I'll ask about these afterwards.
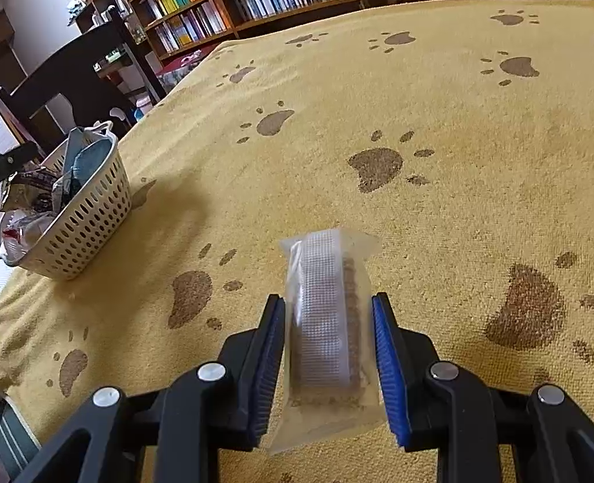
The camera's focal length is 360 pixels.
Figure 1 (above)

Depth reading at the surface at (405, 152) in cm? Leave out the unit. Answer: 23.8
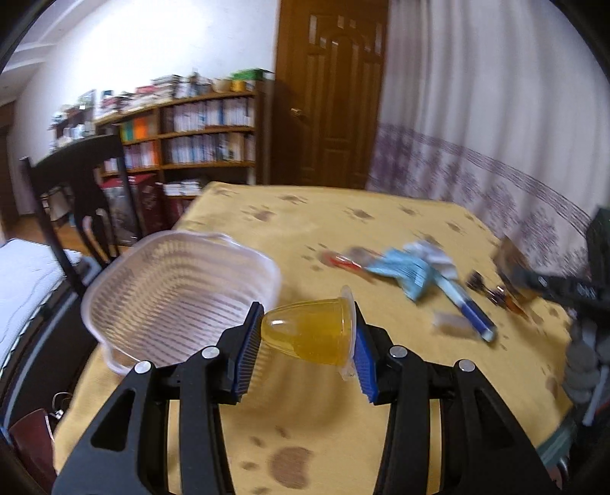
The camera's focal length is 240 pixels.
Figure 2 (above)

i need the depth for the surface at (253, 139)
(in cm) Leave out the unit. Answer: 146.7
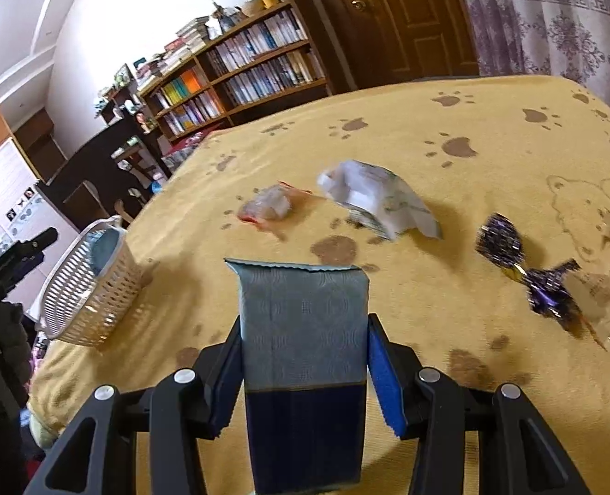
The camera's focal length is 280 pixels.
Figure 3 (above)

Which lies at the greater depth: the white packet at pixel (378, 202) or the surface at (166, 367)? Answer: surface at (166, 367)
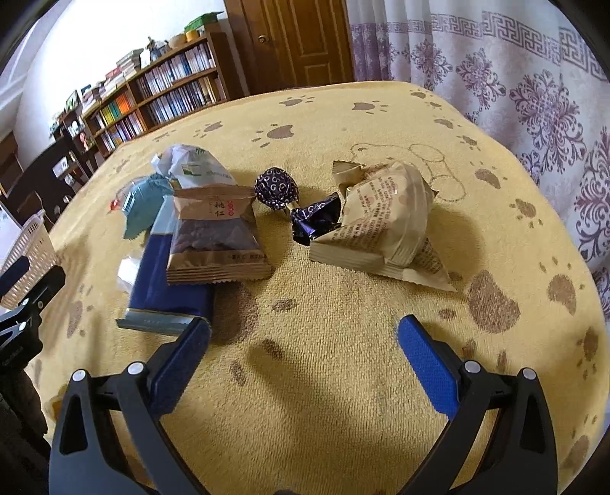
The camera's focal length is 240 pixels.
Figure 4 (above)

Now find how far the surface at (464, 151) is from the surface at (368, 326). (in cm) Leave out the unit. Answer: 22.6
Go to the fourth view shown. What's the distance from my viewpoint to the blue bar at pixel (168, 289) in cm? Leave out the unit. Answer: 12.1
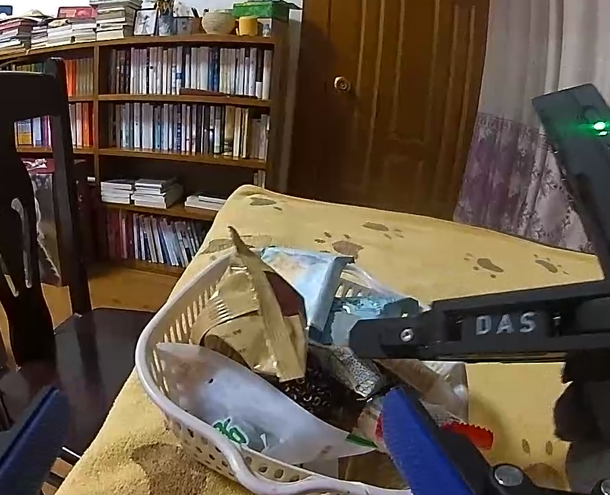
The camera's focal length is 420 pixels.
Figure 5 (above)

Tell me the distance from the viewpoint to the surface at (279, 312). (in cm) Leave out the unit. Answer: 17.0
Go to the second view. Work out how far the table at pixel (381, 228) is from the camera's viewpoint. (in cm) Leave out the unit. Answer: 46.5
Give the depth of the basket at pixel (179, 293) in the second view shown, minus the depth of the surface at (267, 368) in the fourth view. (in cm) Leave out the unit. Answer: 14.3
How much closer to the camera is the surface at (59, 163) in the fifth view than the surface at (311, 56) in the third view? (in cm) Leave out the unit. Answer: 62.4
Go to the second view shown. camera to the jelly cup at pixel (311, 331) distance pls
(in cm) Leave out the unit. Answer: 10.1
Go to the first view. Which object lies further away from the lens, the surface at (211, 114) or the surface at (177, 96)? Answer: surface at (177, 96)
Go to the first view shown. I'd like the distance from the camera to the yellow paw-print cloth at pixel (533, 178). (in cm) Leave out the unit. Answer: 17.9
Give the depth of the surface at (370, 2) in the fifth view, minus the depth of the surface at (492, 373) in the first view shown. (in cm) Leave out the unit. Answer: 145.7
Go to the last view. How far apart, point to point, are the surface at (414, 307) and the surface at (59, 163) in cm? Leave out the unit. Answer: 71.9
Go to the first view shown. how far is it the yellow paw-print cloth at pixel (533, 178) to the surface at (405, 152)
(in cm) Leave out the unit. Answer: 9.2
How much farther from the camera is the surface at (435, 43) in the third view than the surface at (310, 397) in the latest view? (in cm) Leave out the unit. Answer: 93.8
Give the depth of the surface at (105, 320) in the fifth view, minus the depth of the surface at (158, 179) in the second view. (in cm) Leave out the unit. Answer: -80.0
